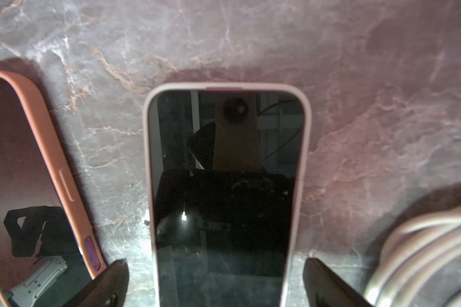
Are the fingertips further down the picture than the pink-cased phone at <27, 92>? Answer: Yes.
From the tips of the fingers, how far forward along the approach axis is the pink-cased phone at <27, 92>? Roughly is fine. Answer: Approximately 3 cm.
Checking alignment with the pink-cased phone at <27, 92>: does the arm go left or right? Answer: It's left for the pink-cased phone at <27, 92>.
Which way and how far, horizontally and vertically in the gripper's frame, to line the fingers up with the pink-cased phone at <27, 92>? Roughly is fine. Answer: Move the gripper 9 cm to the left and 8 cm up.
